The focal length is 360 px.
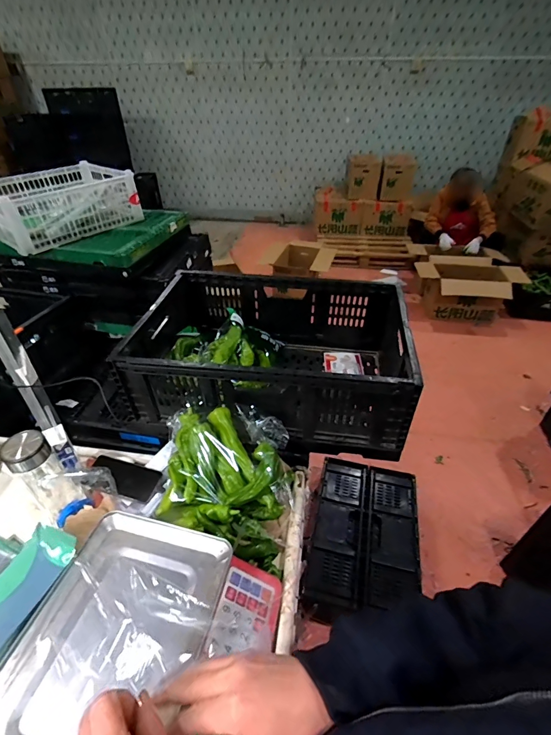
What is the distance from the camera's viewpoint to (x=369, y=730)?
25.8 cm

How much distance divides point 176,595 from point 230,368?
0.365 metres

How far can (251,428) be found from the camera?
27.10 inches

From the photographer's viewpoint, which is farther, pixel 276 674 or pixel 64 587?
pixel 64 587

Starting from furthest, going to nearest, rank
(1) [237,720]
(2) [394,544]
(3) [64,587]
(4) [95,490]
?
(2) [394,544] → (4) [95,490] → (3) [64,587] → (1) [237,720]

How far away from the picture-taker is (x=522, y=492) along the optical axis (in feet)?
5.449

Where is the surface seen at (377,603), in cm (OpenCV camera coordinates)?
(33.7, 77.8, 119.6)

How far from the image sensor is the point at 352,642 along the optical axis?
1.111ft

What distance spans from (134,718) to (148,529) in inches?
12.39

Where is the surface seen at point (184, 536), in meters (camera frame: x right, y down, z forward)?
(-0.147, 0.274, 0.587)

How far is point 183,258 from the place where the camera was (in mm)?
1187

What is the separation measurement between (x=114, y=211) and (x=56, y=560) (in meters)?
1.018

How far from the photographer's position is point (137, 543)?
583mm

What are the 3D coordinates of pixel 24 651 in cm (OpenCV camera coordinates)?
(-32.8, 37.1, 47.4)

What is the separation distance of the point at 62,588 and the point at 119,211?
1.065 meters

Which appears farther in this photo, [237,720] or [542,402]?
[542,402]

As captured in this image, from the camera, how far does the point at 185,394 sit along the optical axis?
746 millimetres

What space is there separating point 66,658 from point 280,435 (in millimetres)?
447

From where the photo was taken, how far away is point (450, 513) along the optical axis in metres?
1.567

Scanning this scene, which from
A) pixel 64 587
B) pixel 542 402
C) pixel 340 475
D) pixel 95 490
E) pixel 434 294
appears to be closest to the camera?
pixel 64 587

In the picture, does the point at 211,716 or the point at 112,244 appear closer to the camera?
the point at 211,716

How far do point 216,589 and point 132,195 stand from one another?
115.6 cm

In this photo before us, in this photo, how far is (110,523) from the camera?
59.7 centimetres
